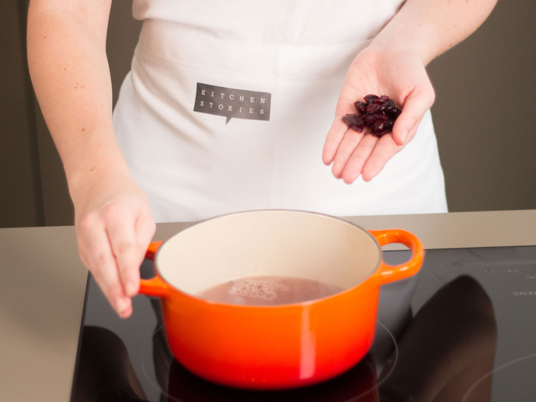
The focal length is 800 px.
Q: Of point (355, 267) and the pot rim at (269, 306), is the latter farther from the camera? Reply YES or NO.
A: NO.
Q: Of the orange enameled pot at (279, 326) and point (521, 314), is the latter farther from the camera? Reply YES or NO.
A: YES.
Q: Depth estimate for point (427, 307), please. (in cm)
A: 88.8 centimeters.
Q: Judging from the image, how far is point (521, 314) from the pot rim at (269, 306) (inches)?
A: 13.0 inches.
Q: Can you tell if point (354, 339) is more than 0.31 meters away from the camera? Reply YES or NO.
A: YES.
